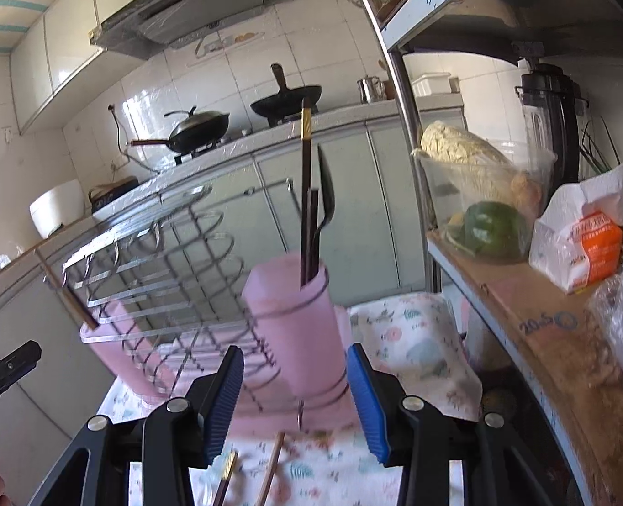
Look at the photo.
In this picture, how far from the camera is the brown chopsticks seen at (66, 291)?
(A) 8.6 in (B) 14.8 in
A
Tell me which of the spot at (503, 181) and the spot at (247, 102) is more distant from the lens.
(A) the spot at (247, 102) (B) the spot at (503, 181)
A
What is the distance between the camera and the cloth seen at (414, 336)?
(A) 11.7 in (B) 2.7 in (C) 5.6 in
A
I need to know which is nearer the camera, the spot at (344, 383) or the spot at (81, 150).
(A) the spot at (81, 150) (B) the spot at (344, 383)
B
Give me the range from the camera to the spot at (200, 77).
(A) 29.0 in (B) 10.5 in (C) 17.4 in (D) 48.2 in
D
camera to the spot at (392, 261) distance pls
(A) 41.8 in (B) 108.4 in (C) 67.3 in (D) 174.6 in
A
how far away is the spot at (483, 286) from the camera in this shot
(A) 12.5 in (B) 25.8 in
A
Tell me the distance between the brown chopsticks seen at (66, 291) and the cloth seen at (414, 336).
(A) 10.3 in (B) 15.7 in
B
